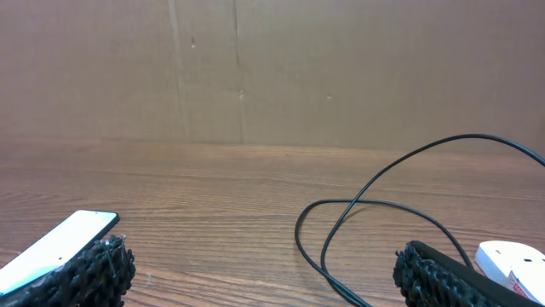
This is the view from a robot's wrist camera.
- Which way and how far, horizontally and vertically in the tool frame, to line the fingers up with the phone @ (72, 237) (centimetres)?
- Left by 26.3 centimetres, down by 18.3 centimetres
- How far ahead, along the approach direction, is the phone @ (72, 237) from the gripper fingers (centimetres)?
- 21.0 centimetres
